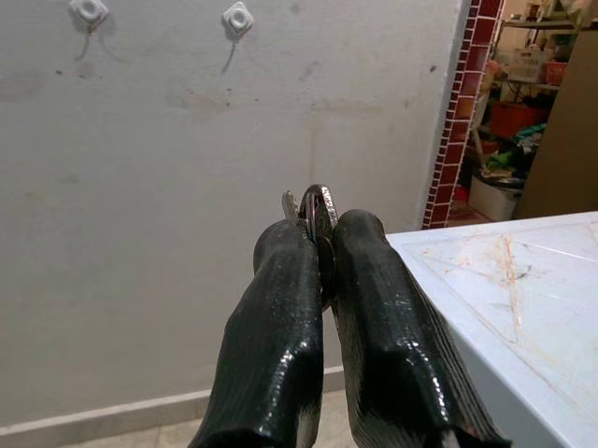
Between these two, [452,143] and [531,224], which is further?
[452,143]

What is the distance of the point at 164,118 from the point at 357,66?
0.411 m

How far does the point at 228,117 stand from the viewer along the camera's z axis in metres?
0.765

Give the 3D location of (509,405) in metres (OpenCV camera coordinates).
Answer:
(0.156, 0.139, 0.279)

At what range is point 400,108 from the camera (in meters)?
0.862

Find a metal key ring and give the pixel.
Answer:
[315, 199]

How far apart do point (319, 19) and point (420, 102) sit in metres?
0.297

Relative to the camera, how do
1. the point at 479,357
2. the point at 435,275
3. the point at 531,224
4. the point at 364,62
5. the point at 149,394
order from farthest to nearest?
the point at 149,394 > the point at 364,62 > the point at 531,224 > the point at 435,275 > the point at 479,357

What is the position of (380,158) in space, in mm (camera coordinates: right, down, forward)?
(191, -142, 891)

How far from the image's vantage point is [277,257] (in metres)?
0.074

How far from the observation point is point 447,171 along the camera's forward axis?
91.8cm

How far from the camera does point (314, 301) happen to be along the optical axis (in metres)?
0.065

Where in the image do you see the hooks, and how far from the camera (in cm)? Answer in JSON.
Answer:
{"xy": [237, 17], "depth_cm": 69.5}

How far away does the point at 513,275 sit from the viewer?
0.410 meters

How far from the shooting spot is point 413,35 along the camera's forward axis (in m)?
0.814

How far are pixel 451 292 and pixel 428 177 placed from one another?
61.6 centimetres

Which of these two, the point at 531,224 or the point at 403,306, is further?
the point at 531,224

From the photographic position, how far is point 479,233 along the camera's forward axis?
1.628 feet

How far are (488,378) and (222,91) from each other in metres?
0.655
